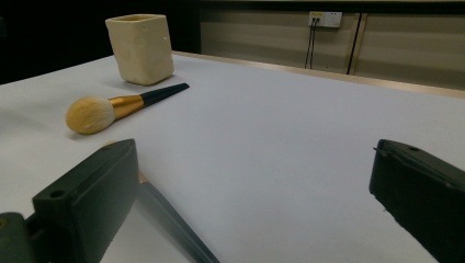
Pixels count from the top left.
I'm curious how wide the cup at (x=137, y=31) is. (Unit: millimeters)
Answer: Roughly 97 millimeters.
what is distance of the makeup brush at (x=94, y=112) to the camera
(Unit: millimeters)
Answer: Depth: 288 millimeters.
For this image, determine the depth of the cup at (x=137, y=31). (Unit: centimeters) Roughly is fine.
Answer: Somewhere near 37 centimeters.
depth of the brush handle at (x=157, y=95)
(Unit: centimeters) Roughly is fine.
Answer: The camera is 37 centimeters from the brush handle at (x=157, y=95).
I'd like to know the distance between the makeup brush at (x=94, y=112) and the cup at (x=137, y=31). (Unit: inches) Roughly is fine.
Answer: Looks like 6 inches.
